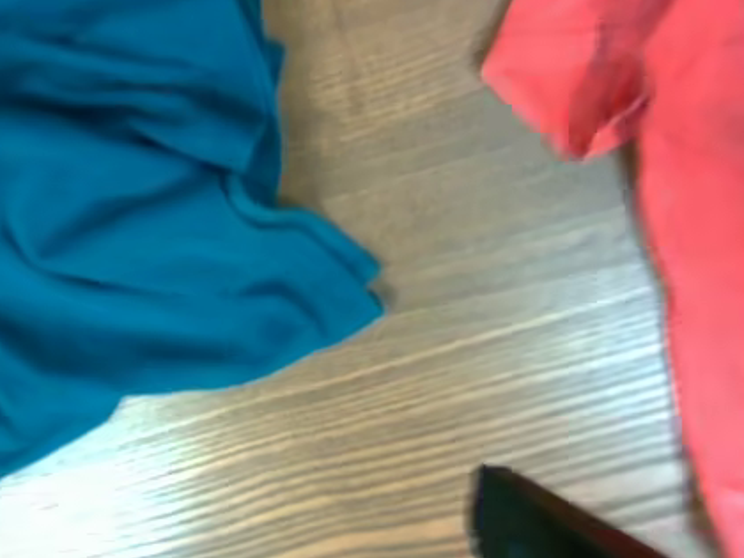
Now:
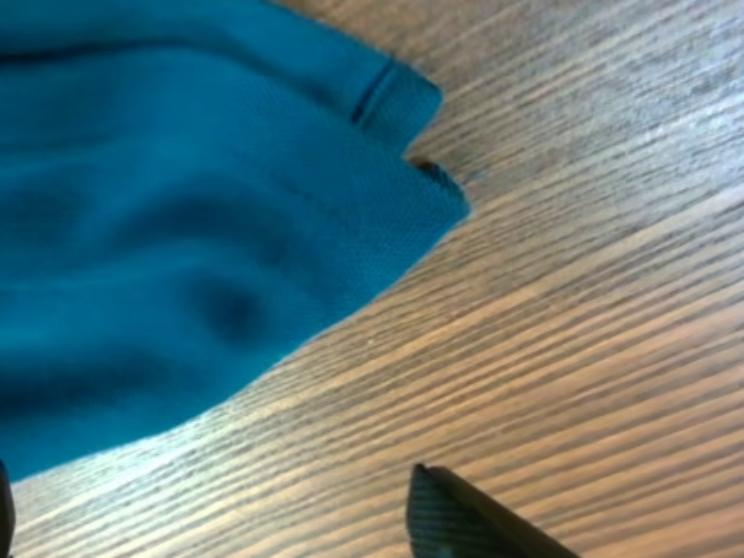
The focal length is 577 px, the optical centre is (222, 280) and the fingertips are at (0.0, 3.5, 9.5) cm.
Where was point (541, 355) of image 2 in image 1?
[406, 394]
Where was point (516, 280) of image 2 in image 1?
[402, 352]
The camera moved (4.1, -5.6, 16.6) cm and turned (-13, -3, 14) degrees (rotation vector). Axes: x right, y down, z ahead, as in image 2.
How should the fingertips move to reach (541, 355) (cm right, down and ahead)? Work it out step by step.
Match in image 1: (406, 394)
Lens distortion: small
With the camera's turn undone = (406, 394) rotated by (13, 3, -14) degrees = (444, 212)
Shift in y = 212 - 355 = -143 px
Pixels from centre = 212 - 280 = -68 px
Depth = (focal length * move down - pixels from centre * move ahead) / shift = (577 * (-5.6) - (-68) * 16.6) / (-143) = (-3231.2 - (-1128.8)) / (-143) = -2102.4 / (-143) = 14.7 cm
Right of the camera = (x - centre x) * depth / focal length = (541 - 222) * 14.7 / 577 = 8.1 cm
Down from the camera = (y - centre y) * depth / focal length = (355 - 280) * 14.7 / 577 = 1.9 cm
From the fingertips = (right, down, depth) - fingertips = (8.1, 1.9, 14.7) - (0.0, 3.5, 9.5) = (8.1, -1.6, 5.2) cm
Between the fingers? no
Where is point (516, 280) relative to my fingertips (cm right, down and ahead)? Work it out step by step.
Match in image 1: (402, 352)
Lens distortion: small
With the camera's turn undone = (402, 352) rotated by (13, 3, -14) degrees = (433, 171)
Shift in y = 171 - 280 = -109 px
Pixels from centre = 171 - 280 = -109 px
Depth = (focal length * move down - pixels from centre * move ahead) / shift = (577 * (-5.6) - (-109) * 16.6) / (-109) = (-3231.2 - (-1809.4)) / (-109) = -1421.8 / (-109) = 13.0 cm
Right of the camera = (x - centre x) * depth / focal length = (516 - 222) * 13.0 / 577 = 6.6 cm
Down from the camera = (y - centre y) * depth / focal length = (280 - 280) * 13.0 / 577 = 0.0 cm
From the fingertips = (right, down, depth) - fingertips = (6.6, 0.0, 13.0) - (0.0, 3.5, 9.5) = (6.6, -3.5, 3.5) cm
Between the fingers? no
